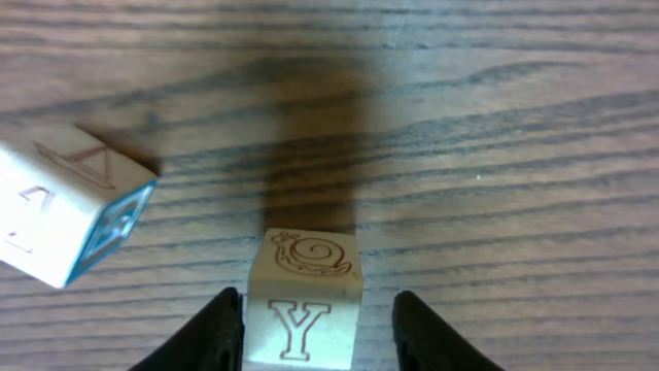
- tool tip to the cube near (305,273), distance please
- 14 millimetres
